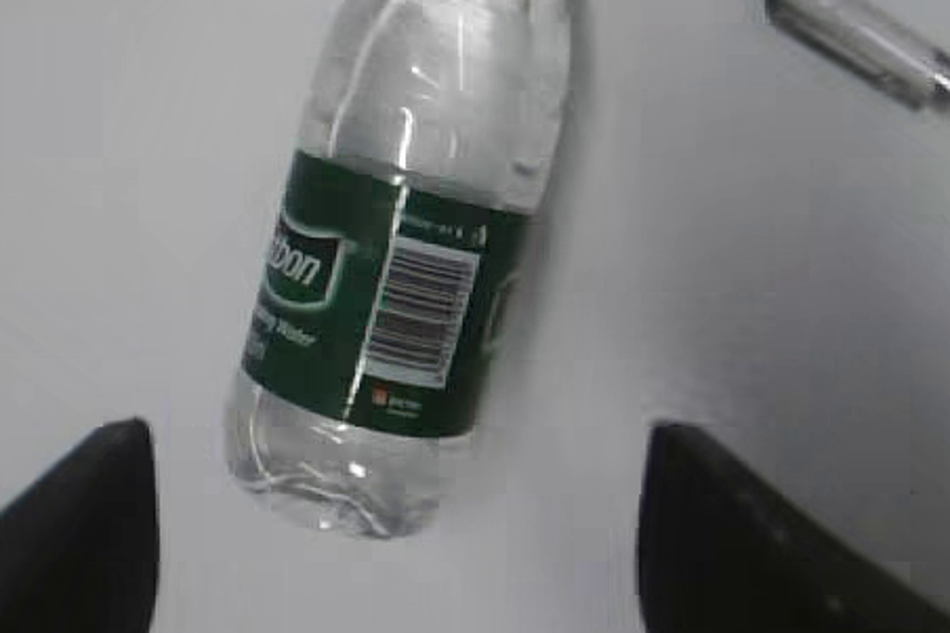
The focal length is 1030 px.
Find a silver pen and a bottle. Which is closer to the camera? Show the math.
Silver pen: pixel (808, 5), depth ≈ 26.3 cm
Bottle: pixel (436, 106), depth ≈ 23.8 cm
Depths: 23.8 < 26.3
Closer: bottle
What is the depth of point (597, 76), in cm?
27.5
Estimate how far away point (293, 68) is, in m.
0.296
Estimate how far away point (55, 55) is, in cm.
31.4
